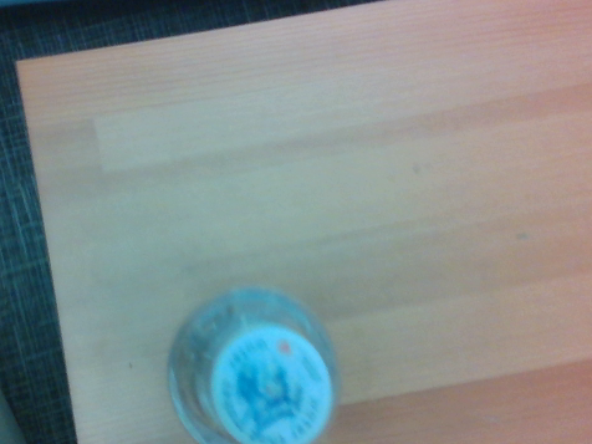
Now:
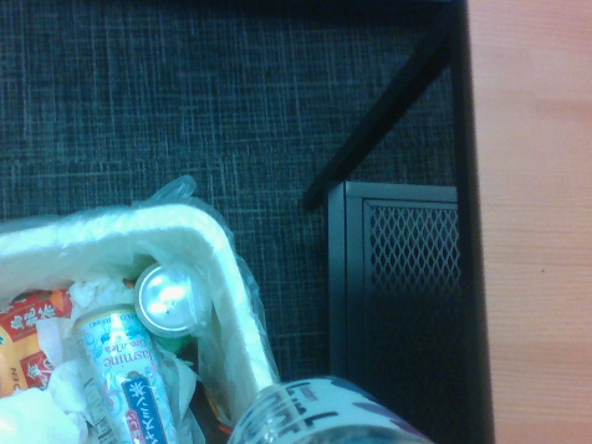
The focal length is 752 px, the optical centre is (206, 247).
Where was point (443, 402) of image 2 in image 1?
hidden
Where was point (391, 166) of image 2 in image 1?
hidden
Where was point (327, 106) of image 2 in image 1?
hidden
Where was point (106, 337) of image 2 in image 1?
out of view
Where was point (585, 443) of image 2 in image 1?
out of view
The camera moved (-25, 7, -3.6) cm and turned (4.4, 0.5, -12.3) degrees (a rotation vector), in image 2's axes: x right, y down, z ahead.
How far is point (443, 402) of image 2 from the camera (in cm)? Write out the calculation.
Same point in image 1: hidden, so can't triangulate
Estimated depth ~ 81.5 cm
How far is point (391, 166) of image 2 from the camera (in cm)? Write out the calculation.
Same point in image 1: hidden, so can't triangulate
Estimated depth ~ 96.6 cm
